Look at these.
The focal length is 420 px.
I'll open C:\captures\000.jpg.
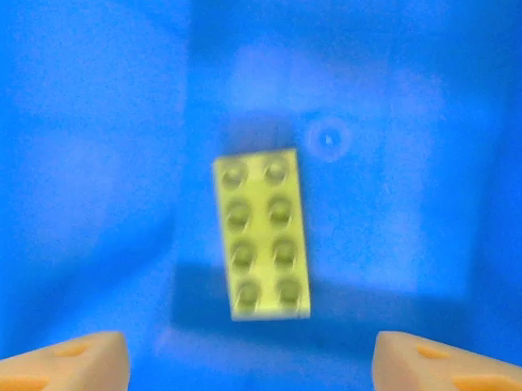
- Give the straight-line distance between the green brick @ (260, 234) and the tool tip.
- About 0.071m
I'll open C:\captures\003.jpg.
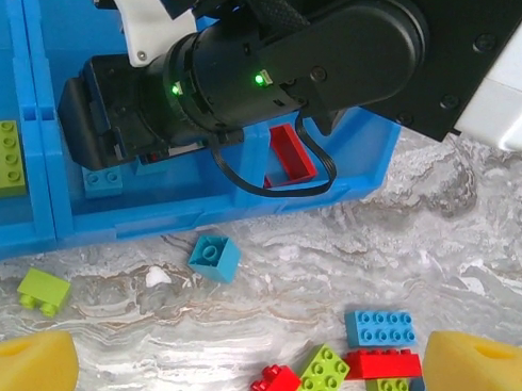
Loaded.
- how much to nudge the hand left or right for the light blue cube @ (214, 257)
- 0.030m left
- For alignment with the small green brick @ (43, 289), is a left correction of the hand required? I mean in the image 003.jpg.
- Yes
